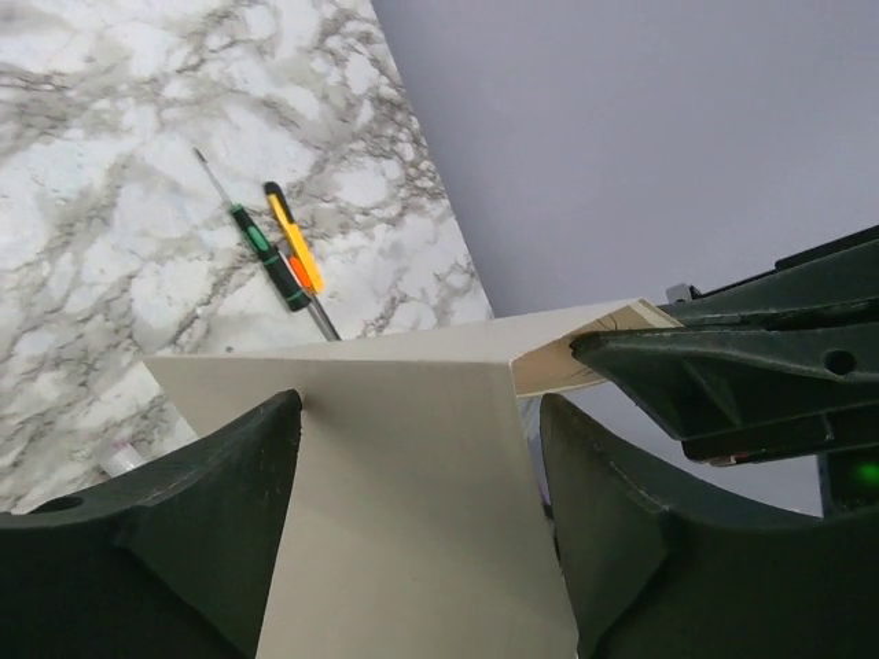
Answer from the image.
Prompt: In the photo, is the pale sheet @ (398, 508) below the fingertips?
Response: yes

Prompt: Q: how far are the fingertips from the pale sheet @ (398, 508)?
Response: 2.8 centimetres

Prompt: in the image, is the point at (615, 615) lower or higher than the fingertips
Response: lower

